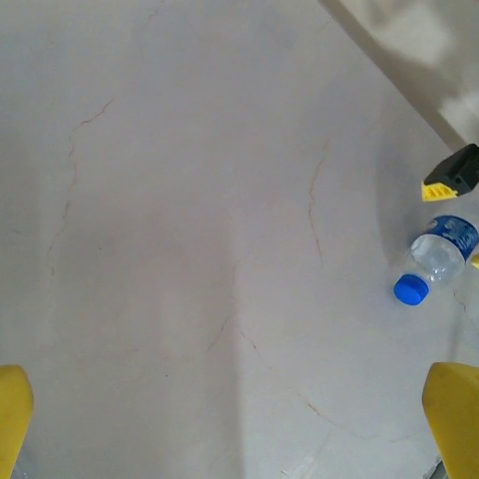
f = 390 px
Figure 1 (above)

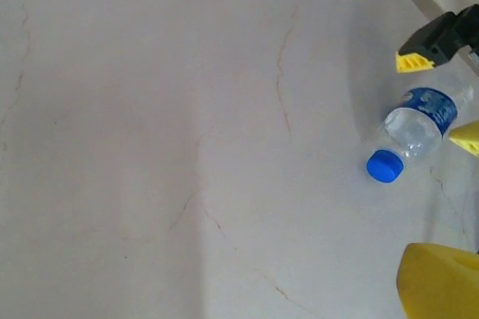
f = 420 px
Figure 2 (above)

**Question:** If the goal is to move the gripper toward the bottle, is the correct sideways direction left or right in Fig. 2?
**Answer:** Right

